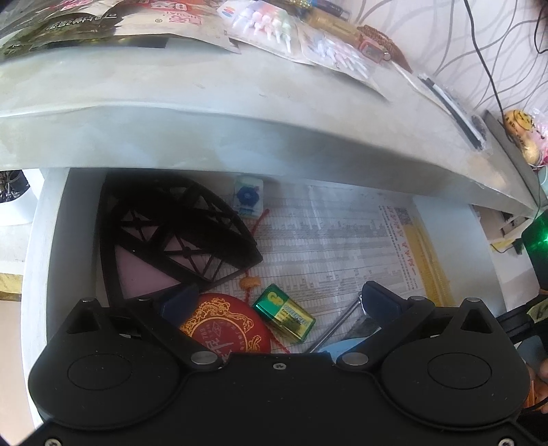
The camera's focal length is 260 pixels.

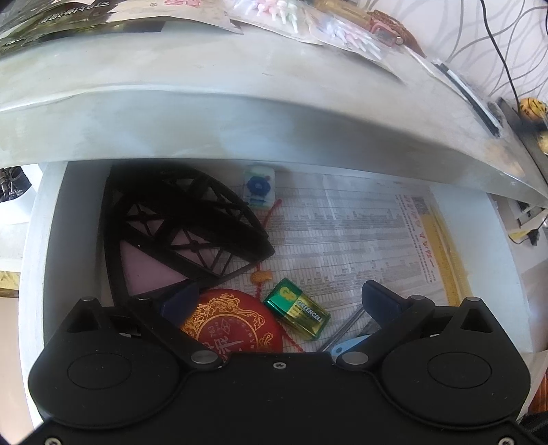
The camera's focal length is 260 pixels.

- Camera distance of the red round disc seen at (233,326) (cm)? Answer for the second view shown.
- 14.1 centimetres
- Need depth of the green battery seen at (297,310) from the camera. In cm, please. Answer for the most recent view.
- 15.9 centimetres
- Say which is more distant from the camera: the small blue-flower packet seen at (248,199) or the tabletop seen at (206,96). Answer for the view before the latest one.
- the small blue-flower packet
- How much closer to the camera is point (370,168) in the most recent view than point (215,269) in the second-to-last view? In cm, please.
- 5.2 centimetres
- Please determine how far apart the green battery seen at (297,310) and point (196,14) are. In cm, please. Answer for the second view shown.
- 16.8 centimetres
